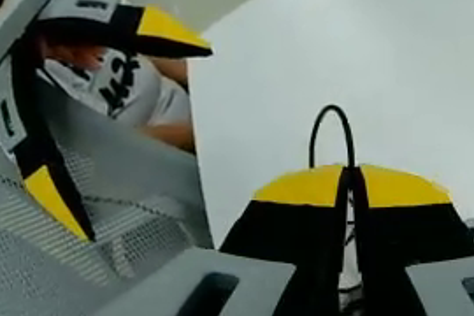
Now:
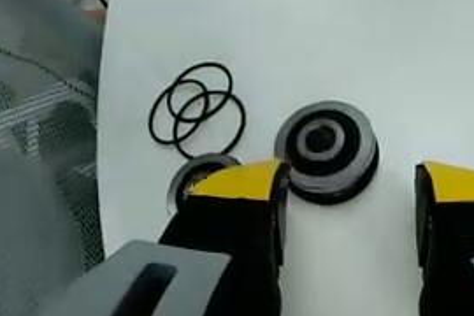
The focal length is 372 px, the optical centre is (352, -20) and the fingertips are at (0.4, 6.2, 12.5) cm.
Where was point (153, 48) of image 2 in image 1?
[245, 163]
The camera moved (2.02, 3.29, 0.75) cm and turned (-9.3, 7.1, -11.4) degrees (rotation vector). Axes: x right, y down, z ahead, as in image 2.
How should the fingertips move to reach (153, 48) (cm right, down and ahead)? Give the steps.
In image 1: (245, 163)
Lens distortion: too large to triangulate
Estimated depth ~ 23.1 cm
Right of the camera ~ -13.9 cm
Down from the camera ~ 4.7 cm
Offset = (right, down, depth) - fingertips = (-13.9, 4.7, 23.1) - (0.4, 6.2, 12.5) = (-14.3, -1.5, 10.6) cm
Would the fingertips close on that exact spot? no
